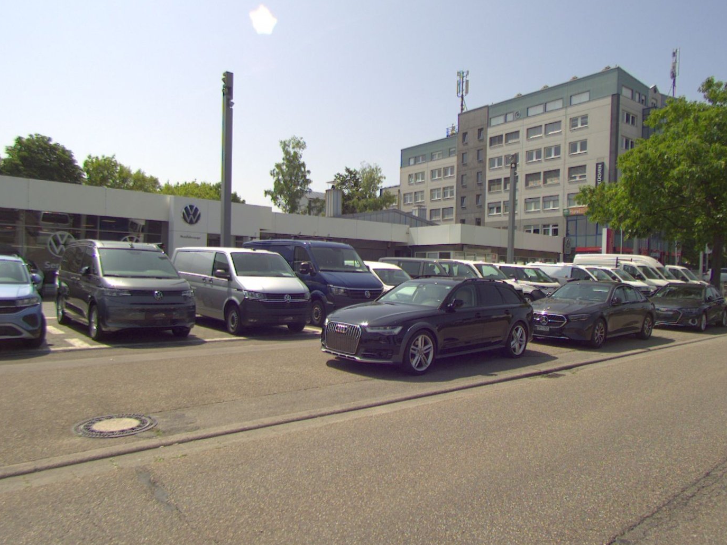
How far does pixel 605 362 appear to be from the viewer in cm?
1016

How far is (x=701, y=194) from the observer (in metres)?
21.5

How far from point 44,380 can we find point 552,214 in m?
65.4

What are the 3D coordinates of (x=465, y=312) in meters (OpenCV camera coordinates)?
(1.75, 0.67, 9.10)

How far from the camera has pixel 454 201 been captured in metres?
78.2

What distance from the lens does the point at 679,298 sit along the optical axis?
55.5 feet

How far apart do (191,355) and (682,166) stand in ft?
57.3

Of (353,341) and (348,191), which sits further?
(348,191)

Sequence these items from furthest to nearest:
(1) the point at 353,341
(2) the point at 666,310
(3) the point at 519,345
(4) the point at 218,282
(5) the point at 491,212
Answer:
1. (5) the point at 491,212
2. (2) the point at 666,310
3. (4) the point at 218,282
4. (3) the point at 519,345
5. (1) the point at 353,341

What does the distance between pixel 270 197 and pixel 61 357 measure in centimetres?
6642

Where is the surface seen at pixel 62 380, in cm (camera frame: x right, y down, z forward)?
(-397, 137, 676)

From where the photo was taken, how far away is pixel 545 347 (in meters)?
11.4

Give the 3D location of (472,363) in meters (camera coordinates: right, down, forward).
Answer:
(1.92, 1.56, 9.29)

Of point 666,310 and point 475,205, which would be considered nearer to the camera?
point 666,310

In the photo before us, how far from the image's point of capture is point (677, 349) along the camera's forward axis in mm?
12210

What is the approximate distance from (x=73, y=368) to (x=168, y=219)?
17.1 m

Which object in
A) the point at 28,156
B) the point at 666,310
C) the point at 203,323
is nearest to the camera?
the point at 203,323

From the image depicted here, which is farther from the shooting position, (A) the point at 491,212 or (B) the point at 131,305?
(A) the point at 491,212

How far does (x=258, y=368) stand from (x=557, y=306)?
7.32 meters

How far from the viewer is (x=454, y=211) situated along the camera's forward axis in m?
78.2

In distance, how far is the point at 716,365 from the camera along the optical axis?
988cm

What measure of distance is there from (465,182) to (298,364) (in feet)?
235

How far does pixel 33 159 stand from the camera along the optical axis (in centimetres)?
5869
